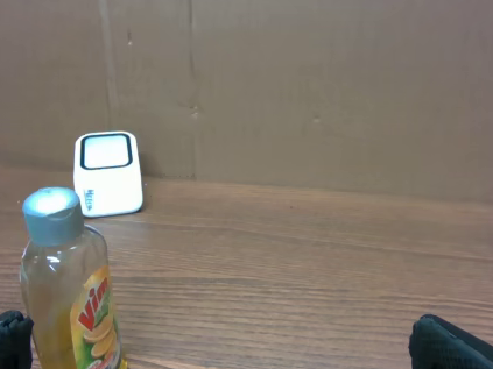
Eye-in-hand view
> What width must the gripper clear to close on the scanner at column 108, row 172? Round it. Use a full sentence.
In reality, the scanner at column 108, row 172 is 0.09 metres wide.
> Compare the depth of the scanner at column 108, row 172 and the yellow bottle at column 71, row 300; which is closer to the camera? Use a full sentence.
In the comparison between the scanner at column 108, row 172 and the yellow bottle at column 71, row 300, the closer to the camera is the yellow bottle.
